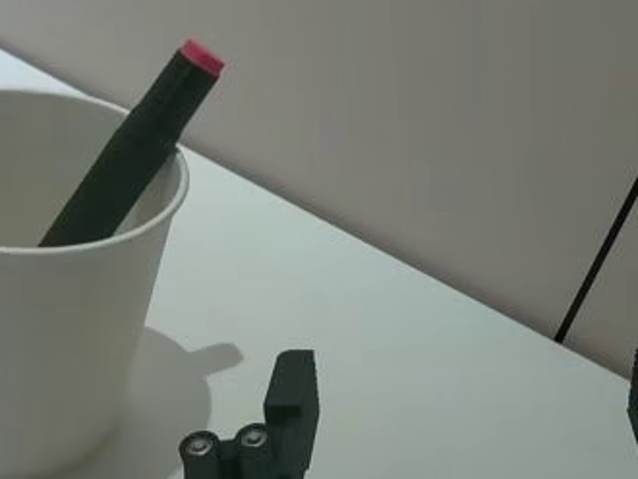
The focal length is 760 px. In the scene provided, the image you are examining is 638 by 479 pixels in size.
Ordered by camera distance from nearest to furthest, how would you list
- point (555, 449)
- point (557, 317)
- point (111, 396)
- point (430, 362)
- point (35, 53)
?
point (111, 396) < point (555, 449) < point (430, 362) < point (557, 317) < point (35, 53)

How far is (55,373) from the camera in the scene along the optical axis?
241 millimetres

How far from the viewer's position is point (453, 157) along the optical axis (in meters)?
0.391

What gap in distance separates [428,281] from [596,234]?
0.306ft

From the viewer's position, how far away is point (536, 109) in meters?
0.355

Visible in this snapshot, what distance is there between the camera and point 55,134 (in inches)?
10.42

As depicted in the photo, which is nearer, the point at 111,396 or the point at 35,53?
the point at 111,396

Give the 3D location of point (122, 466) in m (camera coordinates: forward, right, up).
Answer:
(0.292, -0.070, -0.083)

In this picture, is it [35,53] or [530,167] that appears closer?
[530,167]

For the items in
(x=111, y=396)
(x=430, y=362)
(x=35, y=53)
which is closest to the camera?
(x=111, y=396)

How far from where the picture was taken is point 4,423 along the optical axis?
0.255 metres

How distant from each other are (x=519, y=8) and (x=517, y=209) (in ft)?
0.340

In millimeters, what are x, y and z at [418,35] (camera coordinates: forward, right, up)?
(369, 49, 101)

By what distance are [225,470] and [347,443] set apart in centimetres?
17.8

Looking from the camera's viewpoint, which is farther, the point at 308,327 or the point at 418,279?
the point at 418,279

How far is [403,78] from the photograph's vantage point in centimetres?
38.4

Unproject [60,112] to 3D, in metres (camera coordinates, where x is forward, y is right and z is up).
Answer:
(0.262, -0.084, 0.042)

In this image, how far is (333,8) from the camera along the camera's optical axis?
1.264 ft

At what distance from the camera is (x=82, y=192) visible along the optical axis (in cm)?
24.9

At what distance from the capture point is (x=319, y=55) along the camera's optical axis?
0.402 metres

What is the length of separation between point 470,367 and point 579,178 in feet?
0.351

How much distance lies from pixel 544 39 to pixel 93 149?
0.662ft

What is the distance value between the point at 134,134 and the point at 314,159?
0.203 metres
